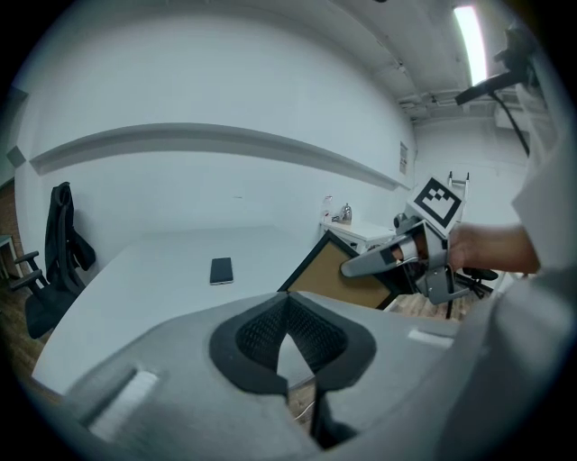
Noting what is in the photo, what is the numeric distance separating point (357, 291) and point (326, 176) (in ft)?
4.47

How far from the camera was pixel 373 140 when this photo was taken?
1370mm

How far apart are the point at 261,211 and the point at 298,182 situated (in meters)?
0.43

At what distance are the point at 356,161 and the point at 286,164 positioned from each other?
802 mm

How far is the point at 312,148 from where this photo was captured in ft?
3.60

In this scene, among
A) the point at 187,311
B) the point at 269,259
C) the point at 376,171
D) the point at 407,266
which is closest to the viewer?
the point at 407,266

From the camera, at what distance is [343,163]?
1.39m

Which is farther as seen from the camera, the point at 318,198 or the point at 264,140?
the point at 318,198

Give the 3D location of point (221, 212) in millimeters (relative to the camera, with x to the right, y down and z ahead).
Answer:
(-514, -133, 978)

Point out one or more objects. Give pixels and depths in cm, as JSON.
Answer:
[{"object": "brown board", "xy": [338, 275], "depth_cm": 18.5}]

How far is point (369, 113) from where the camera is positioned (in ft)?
4.03

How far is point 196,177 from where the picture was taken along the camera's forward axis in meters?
0.83

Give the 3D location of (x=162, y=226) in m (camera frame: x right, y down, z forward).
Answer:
(-0.918, -0.021, 0.788)

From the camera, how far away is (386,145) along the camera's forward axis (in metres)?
1.53

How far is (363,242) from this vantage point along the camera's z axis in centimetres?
99.8

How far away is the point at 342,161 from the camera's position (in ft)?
4.54

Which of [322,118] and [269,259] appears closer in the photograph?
[269,259]

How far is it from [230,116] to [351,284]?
1.07m
